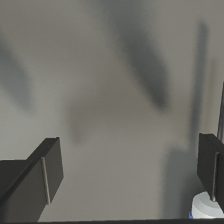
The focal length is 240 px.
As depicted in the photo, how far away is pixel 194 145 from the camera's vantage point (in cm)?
12.6

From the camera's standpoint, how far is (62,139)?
131 mm

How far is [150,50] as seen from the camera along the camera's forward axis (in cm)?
11.5

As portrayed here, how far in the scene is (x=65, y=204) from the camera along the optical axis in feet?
0.463

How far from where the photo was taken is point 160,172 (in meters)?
0.132

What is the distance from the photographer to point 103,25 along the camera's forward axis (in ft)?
0.373

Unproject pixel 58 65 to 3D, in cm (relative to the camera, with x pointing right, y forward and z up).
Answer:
(-2.6, 12.0, 2.3)

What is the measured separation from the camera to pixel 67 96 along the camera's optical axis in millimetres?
124

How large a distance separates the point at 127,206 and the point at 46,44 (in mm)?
100

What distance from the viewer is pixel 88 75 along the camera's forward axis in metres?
0.120

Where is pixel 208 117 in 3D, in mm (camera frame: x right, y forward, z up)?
(51, 122, -3)

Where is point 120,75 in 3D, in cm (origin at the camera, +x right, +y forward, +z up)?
(0.4, 11.9, 1.9)

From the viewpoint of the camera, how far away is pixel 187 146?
0.416 feet

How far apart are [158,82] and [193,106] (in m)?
0.022
